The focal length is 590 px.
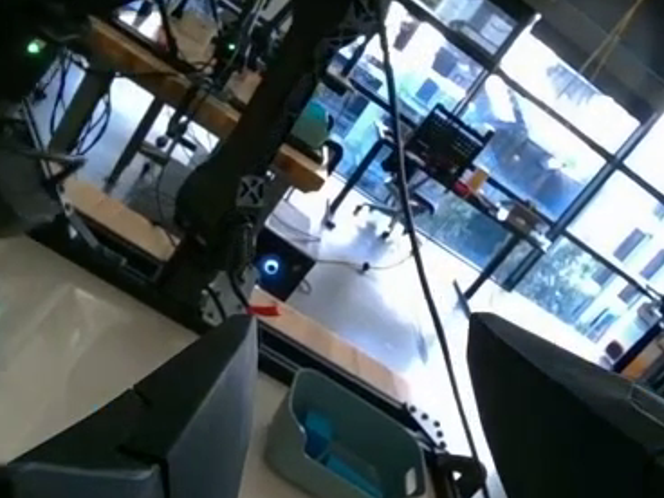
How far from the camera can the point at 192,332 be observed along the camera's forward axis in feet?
2.073

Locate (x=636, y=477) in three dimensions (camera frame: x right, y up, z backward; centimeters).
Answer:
(3.2, -2.4, -6.2)

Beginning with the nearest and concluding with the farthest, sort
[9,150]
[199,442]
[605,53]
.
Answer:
[199,442], [9,150], [605,53]

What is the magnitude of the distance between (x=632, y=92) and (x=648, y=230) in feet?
3.593

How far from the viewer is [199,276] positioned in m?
0.625

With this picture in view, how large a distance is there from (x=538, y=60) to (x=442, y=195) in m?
1.215

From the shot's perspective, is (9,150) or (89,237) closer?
(9,150)

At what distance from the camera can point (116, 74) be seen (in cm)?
152.1

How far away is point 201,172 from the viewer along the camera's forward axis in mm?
585

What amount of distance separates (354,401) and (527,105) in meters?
4.256

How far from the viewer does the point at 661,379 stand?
3.466 metres

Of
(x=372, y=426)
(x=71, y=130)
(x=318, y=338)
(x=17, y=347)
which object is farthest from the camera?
(x=71, y=130)

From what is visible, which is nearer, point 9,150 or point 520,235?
point 9,150

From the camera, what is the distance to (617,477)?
6.5cm

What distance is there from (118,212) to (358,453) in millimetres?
413

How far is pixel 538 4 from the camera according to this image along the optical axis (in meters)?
4.182

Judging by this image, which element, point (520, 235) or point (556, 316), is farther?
point (556, 316)

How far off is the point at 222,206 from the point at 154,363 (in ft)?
0.540

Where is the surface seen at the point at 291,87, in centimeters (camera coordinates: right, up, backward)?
(-3.8, 14.9, -53.9)

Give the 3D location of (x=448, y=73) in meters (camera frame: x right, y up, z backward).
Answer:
(0.855, 1.297, -4.318)

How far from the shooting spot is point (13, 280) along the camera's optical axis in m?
0.527

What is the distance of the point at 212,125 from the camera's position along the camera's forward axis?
4.985ft

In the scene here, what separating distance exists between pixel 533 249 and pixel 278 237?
9.536 ft
